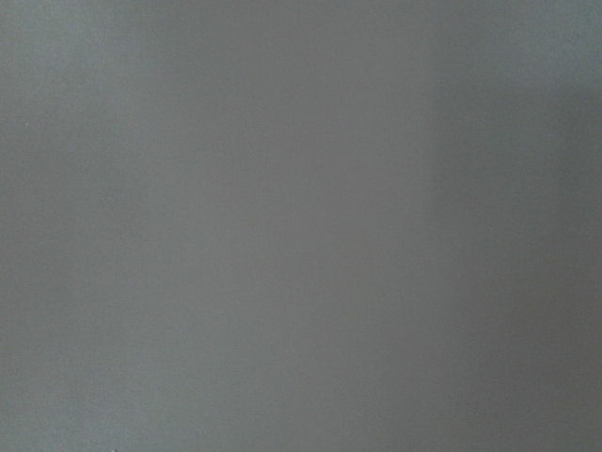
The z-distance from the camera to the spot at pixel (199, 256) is 13.5 in.
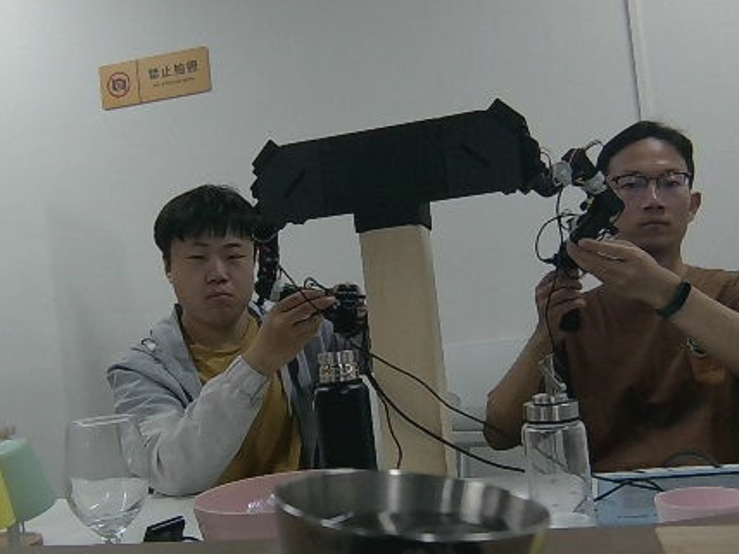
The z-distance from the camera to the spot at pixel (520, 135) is 45.5 in.
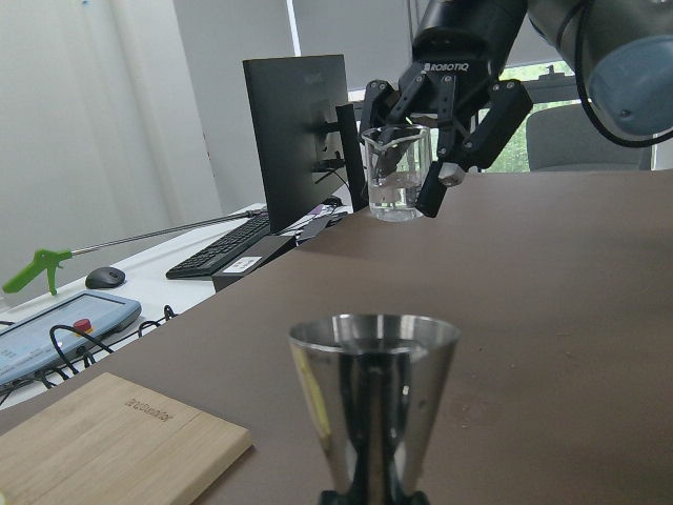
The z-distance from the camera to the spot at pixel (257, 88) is 34.0 in.
